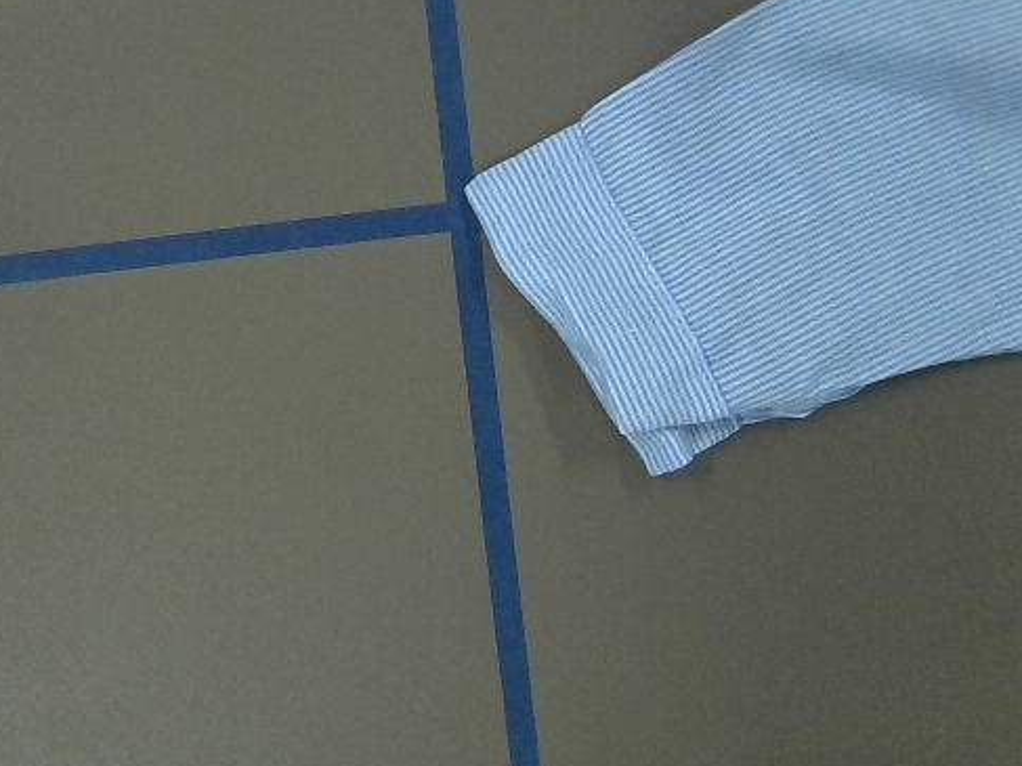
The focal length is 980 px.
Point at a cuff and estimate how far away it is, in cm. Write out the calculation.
Position in the image: (559, 233)
Edges: (518, 155), (687, 462)
Size in pixels = √((687 − 518)² + (462 − 155)²) = 350 px
True size ≈ 11.4 cm
Distance from the camera = focal length × true size / size in pixels = 980 × 11.4 / 350 = 31.9 cm
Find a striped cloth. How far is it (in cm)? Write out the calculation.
Position in the image: (804, 213)
Edges: (751, 10), (893, 374)
Size in pixels = √((893 − 751)² + (374 − 10)²) = 391 px
True size ≈ 12.7 cm
Distance from the camera = focal length × true size / size in pixels = 980 × 12.7 / 391 = 31.8 cm
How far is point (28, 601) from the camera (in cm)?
33.6
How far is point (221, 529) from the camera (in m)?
0.333
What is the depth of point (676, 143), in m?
0.320
